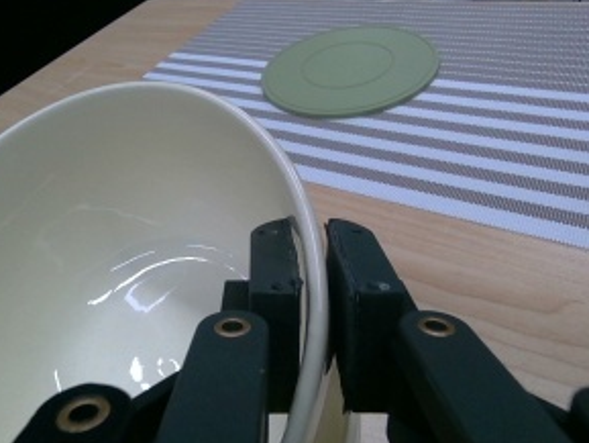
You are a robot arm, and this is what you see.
Q: What depth would a depth sensor at the camera report for the point at x=561, y=129?
A: 31.1 cm
Q: What's the camera's distance to the point at x=561, y=180?
A: 27.9 cm
Q: What's the z-distance of the point at x=357, y=297 from the camera?
A: 7.4 cm
